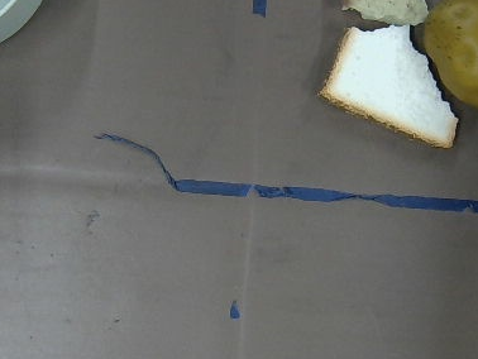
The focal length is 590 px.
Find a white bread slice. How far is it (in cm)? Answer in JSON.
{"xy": [382, 81], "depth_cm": 44.3}
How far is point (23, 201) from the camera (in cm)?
45.3
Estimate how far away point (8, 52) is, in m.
0.445
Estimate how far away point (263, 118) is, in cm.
45.6
